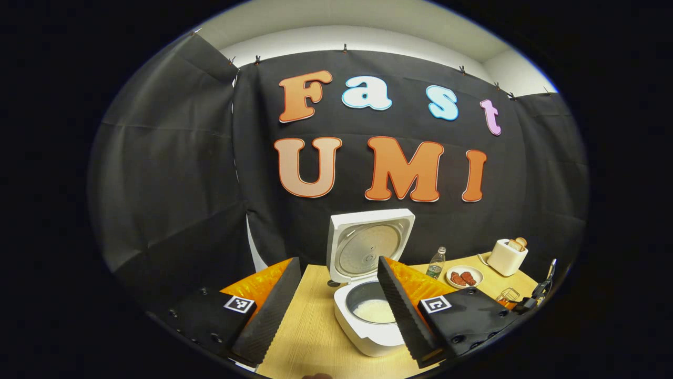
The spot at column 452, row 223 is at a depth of 693 millimetres.
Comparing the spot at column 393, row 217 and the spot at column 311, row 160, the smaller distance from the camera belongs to the spot at column 393, row 217.
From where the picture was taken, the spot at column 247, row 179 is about 786 millimetres away.
